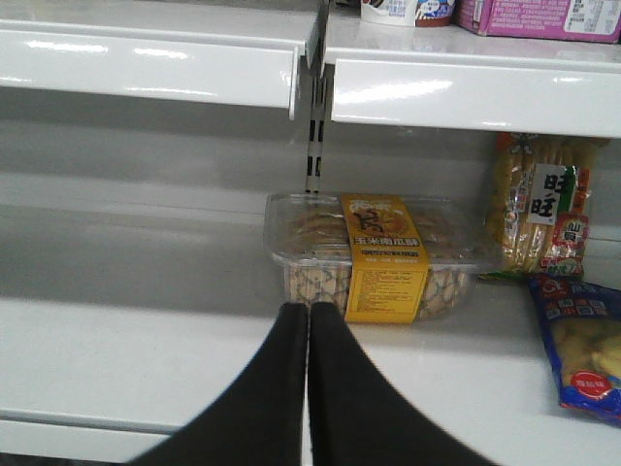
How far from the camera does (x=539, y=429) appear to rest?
40.4 centimetres

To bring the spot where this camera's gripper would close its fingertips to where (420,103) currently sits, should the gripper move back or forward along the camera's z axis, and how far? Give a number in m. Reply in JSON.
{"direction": "forward", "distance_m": 0.105}

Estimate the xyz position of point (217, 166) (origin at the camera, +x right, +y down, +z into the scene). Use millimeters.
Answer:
(-128, -71, 657)

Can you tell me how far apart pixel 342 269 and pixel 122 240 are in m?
0.332

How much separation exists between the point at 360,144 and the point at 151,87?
0.406 metres

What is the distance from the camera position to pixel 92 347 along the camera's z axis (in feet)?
1.519

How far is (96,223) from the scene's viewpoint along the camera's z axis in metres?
0.675

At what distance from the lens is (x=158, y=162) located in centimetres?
66.1

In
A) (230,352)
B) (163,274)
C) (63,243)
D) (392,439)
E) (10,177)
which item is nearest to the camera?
(392,439)

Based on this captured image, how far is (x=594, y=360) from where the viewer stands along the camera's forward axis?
16.95 inches

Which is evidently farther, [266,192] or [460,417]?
[266,192]

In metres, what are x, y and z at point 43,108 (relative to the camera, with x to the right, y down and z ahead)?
(-0.352, -0.145, 0.634)

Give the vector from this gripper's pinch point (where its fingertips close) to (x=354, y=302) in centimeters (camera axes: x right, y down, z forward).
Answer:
(4.4, 5.5, 36.3)

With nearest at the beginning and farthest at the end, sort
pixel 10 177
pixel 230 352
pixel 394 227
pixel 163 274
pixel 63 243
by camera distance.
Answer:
1. pixel 230 352
2. pixel 394 227
3. pixel 163 274
4. pixel 63 243
5. pixel 10 177

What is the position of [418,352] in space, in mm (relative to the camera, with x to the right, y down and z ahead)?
(106, 133, 477)

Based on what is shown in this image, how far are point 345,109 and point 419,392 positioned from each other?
1.000 feet

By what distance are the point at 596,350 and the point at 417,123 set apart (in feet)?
1.122

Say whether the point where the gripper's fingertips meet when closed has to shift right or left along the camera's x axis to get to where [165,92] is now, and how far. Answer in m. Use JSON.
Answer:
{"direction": "left", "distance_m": 0.076}

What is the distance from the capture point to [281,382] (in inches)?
3.15

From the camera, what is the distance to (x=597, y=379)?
0.411 metres

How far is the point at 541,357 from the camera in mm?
482

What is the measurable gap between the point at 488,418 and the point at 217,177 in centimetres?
44.1

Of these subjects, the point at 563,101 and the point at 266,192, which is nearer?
the point at 563,101

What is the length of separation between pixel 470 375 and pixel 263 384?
0.425 m

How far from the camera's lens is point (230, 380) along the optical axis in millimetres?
436

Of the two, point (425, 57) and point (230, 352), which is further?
point (230, 352)

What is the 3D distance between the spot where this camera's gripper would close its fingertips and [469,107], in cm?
15.2
